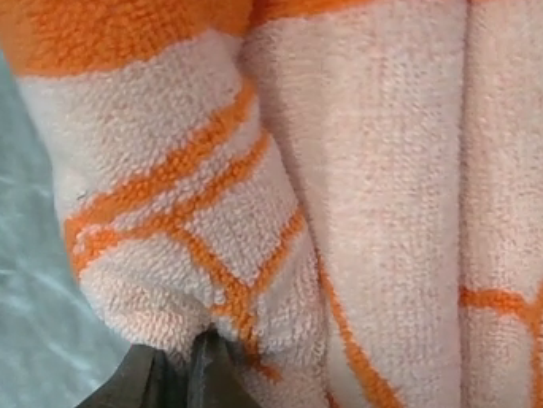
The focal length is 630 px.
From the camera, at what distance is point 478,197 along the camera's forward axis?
12.5cm

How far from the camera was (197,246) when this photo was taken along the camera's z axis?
118 mm

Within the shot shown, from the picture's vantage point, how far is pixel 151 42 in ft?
0.37

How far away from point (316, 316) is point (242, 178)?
34mm

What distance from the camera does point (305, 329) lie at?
0.13 m

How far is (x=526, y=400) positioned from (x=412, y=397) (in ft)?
0.07

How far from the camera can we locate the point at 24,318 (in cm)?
25.6

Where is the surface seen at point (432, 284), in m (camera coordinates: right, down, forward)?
(0.031, 0.016, 0.125)

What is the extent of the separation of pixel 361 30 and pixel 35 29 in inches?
2.37

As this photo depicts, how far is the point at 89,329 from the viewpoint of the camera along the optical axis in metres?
0.23

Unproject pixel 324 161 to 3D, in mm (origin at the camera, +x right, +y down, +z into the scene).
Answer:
(10, -8, 129)

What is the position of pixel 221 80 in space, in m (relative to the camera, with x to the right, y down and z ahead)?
(-0.010, -0.023, 0.120)

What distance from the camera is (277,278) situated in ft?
0.41

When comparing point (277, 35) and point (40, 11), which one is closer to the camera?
point (40, 11)

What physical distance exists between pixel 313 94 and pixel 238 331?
0.163 ft

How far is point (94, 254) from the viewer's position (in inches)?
4.80

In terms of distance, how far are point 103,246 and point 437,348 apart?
0.228ft

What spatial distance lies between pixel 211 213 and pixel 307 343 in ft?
0.12

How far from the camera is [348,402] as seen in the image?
0.13m
